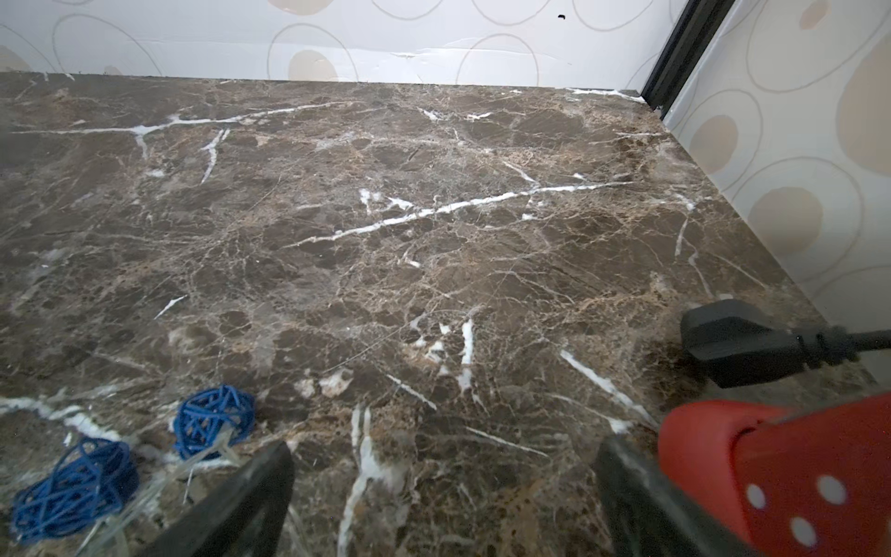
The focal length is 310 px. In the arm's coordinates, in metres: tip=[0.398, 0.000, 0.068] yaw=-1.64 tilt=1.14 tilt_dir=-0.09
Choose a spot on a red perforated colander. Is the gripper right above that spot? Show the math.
Red perforated colander: pixel (781, 473)
Going straight down, the gripper lands at: (439, 482)
Offset right in the image ≈ 0.105 m
Offset up in the image ≈ -0.004 m
Image right, in the arm's axes = (cos(yaw), sin(yaw)) = (cos(-1.64), sin(-1.64)) = (-0.069, -0.998)
Image up, in the arm's axes = (-sin(yaw), cos(yaw)) = (0.998, -0.069)
Move = offset right × image right + offset up × image up = 0.105 × (-0.069, -0.998) + (-0.004) × (0.998, -0.069) = (-0.011, -0.105) m
Goal = tip + move = (0.398, 0.000) + (-0.011, -0.105) = (0.387, -0.105) m
Length of the move = √((-0.011)² + (-0.105)²) = 0.106 m
Lined up (within 0.02 m)? 0.106 ≥ 0.02, so no
